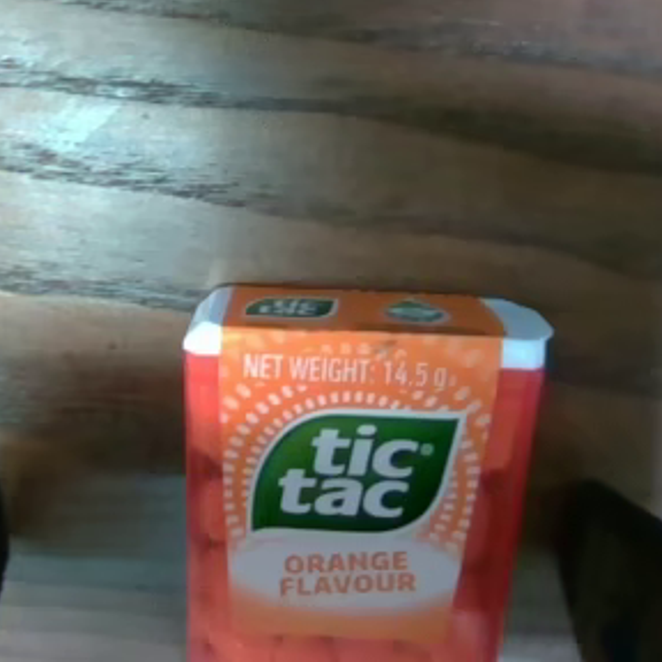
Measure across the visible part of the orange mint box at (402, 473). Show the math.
True size ≈ 3.7 cm
Endpoints: (187, 473), (525, 473)
Size in the image = 525 - 187 = 338 px
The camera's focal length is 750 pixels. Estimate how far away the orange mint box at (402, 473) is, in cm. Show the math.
Distance = focal length · true size / size in the image = 750 · 3.7 / 338 = 8.2 cm
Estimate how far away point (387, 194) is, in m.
0.09
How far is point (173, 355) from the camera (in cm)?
9.5
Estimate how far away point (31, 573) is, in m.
0.10
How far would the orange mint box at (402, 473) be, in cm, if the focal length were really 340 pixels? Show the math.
Distance = focal length · true size / size in the image = 340 · 3.7 / 338 = 3.7 cm
